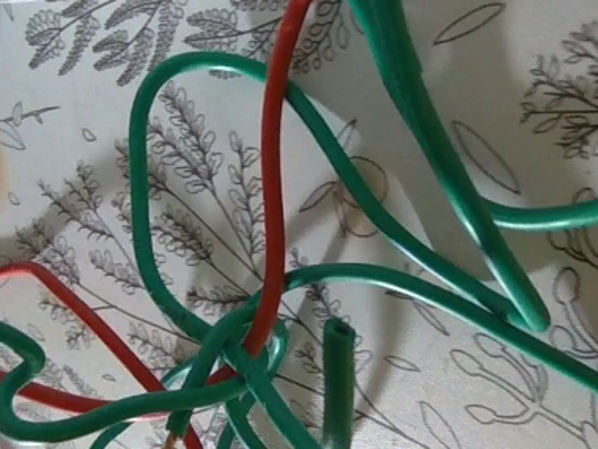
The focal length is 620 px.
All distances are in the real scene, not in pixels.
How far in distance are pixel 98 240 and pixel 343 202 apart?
6.9 cm

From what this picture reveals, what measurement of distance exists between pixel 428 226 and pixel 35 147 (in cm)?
10.1

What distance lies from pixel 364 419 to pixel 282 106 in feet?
0.191

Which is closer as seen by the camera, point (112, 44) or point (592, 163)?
point (592, 163)

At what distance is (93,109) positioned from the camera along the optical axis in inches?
5.38

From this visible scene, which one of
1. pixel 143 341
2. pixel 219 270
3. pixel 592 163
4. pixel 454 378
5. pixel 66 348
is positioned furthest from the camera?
pixel 66 348

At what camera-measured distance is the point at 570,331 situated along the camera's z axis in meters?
0.085

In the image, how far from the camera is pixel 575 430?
88 mm

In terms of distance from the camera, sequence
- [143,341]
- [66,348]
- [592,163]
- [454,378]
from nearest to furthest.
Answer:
1. [592,163]
2. [454,378]
3. [143,341]
4. [66,348]

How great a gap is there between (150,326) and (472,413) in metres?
0.077

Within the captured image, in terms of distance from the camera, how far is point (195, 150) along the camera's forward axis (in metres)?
0.121

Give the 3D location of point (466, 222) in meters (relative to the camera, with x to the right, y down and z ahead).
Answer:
(0.024, 0.000, 0.085)

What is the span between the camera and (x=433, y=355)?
10.0 centimetres

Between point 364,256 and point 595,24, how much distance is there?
0.164 ft

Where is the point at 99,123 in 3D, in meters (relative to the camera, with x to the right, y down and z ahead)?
(-0.042, -0.021, 0.136)

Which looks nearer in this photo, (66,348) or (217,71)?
(217,71)

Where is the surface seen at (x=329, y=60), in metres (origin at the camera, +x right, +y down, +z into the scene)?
(0.005, -0.026, 0.099)

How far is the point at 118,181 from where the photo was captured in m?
0.137

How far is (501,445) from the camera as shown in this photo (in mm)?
96

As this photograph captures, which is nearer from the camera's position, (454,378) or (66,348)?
(454,378)

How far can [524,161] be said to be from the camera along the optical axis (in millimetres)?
84

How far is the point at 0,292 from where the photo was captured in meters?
0.179

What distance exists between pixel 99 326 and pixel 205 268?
0.133 feet
